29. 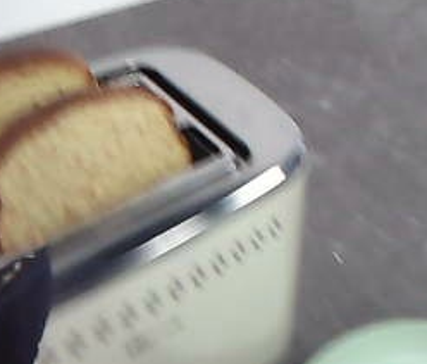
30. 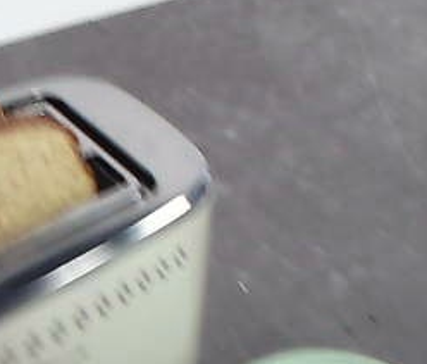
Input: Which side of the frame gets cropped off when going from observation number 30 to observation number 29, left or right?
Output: Right
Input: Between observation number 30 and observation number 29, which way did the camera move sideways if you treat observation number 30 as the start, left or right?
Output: Left
